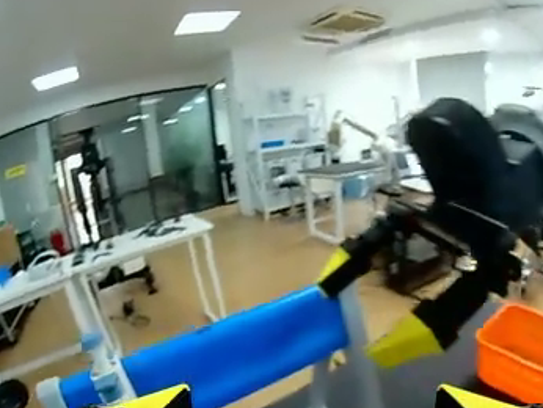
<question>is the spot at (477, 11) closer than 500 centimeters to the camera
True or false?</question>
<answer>True.</answer>
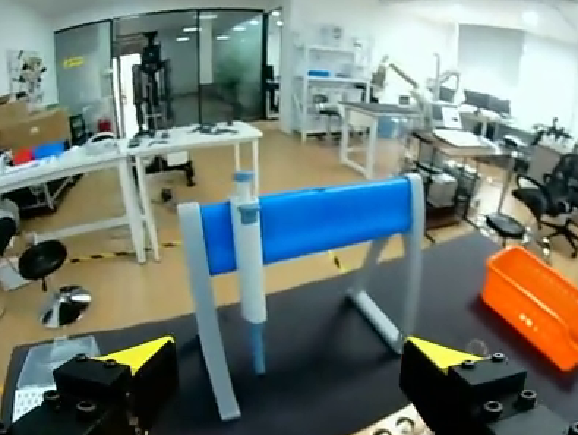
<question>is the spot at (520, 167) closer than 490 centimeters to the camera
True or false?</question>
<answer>True.</answer>
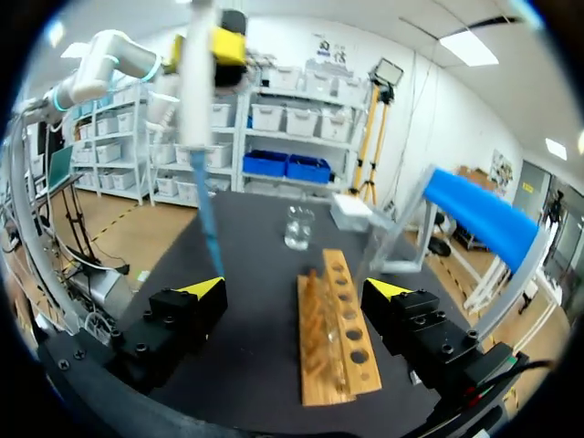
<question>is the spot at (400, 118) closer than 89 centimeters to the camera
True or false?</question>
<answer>False.</answer>
